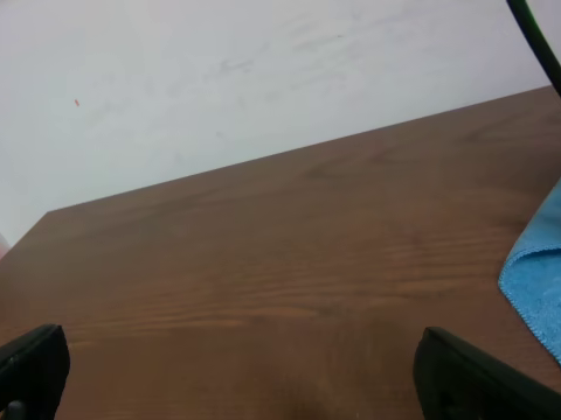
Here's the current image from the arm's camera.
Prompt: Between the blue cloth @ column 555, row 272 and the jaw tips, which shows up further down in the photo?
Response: In the photo, the jaw tips appear further down.

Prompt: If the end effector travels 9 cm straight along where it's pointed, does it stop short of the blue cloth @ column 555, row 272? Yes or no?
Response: Yes

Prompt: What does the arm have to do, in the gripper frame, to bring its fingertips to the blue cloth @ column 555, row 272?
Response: It's 23.0 cm to the right, 8.7 cm down and 15.3 cm forward in the gripper's frame.

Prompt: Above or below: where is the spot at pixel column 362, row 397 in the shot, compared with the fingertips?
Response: In the shot, the spot at pixel column 362, row 397 is below the fingertips.

